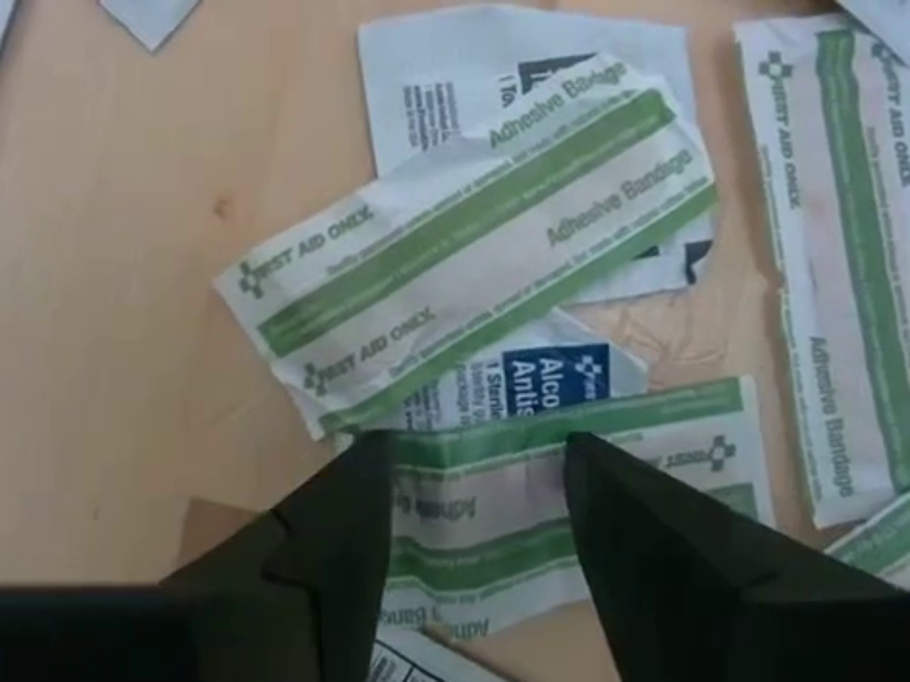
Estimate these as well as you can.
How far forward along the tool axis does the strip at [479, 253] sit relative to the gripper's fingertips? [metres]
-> 0.014 metres
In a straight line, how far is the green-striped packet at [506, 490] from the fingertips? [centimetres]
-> 0.7 centimetres
